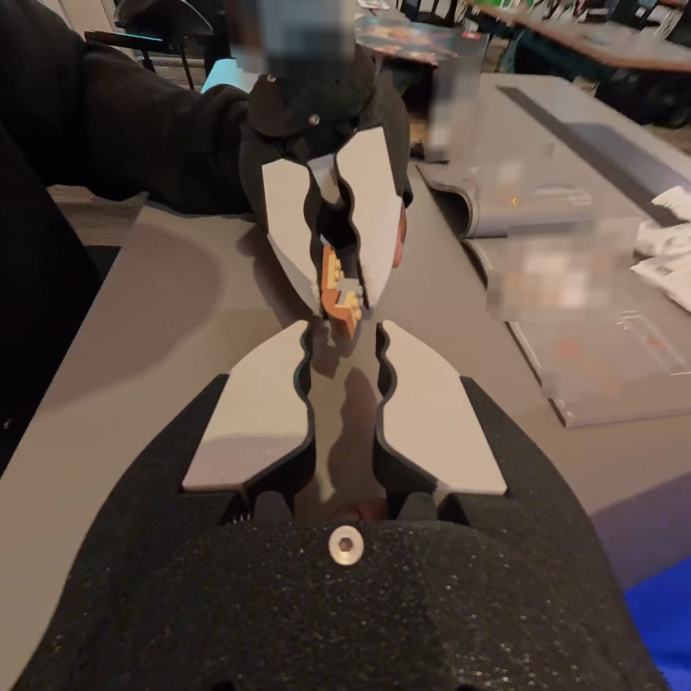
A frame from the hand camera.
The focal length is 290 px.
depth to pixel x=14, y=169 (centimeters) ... 18.3
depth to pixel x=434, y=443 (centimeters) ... 7.2
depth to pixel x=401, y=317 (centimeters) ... 22.9
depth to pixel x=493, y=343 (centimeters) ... 22.1
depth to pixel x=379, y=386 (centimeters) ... 11.3
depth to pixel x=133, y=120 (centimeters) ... 25.2
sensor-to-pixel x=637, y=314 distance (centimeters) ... 24.4
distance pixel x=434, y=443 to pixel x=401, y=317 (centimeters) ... 16.5
